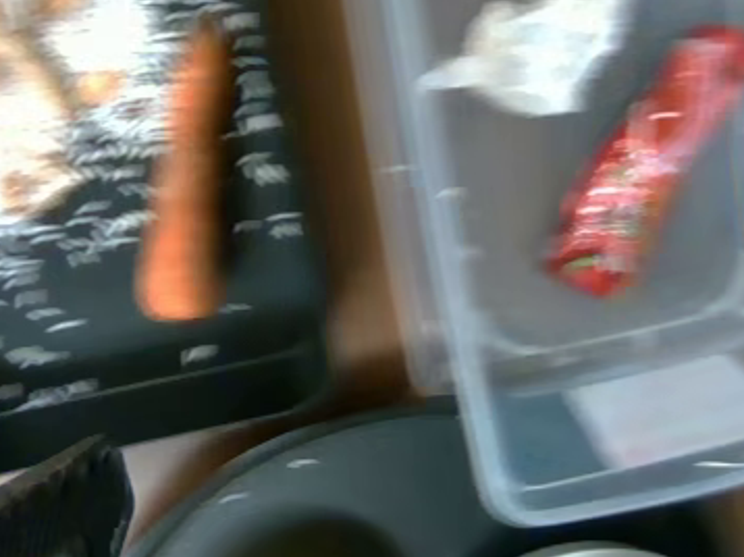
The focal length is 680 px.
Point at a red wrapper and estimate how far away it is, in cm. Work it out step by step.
Pixel: (614, 208)
Endpoints: (573, 283), (728, 27)
Apparent size = √((728 − 573)² + (283 − 27)²) = 299 px
Actual size ≈ 13.8 cm
Depth = focal length × actual size ÷ apparent size = 680 × 13.8 ÷ 299 = 31.4 cm
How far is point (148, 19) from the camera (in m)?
0.27
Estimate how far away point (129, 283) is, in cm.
29.7
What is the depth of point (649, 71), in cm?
32.0
